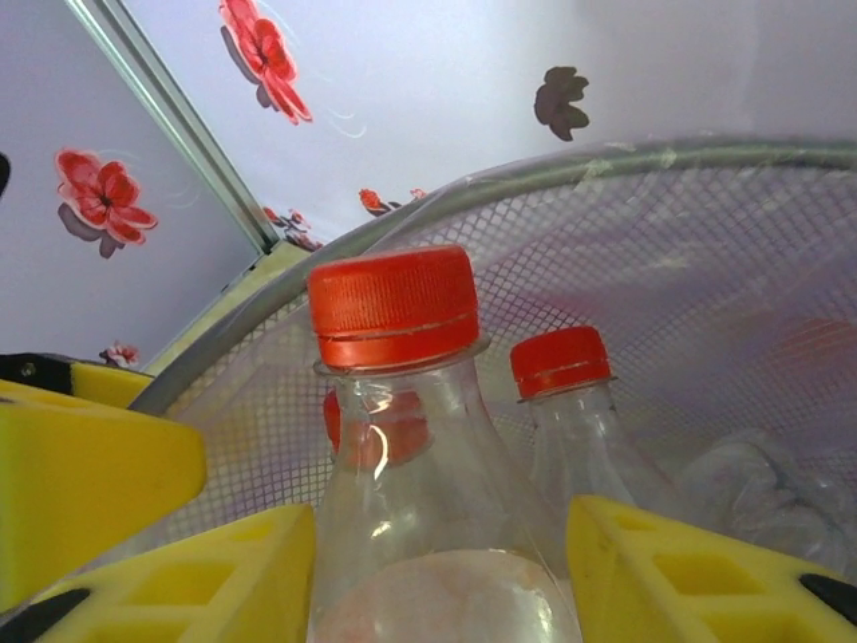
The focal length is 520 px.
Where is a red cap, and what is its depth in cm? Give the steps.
Pixel: (395, 312)
Edges: (312, 322), (476, 297)
Span in pixels = sqrt((476 - 312)**2 + (322 - 297)**2) = 166 px
Physical span ~ 2.8 cm
Depth = focal length * physical span / span in pixels = 520 * 2.8 / 166 = 8.8 cm
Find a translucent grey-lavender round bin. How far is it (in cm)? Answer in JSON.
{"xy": [563, 168], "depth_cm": 13.5}
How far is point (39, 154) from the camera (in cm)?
50.6
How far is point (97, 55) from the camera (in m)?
0.513
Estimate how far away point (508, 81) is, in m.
0.283
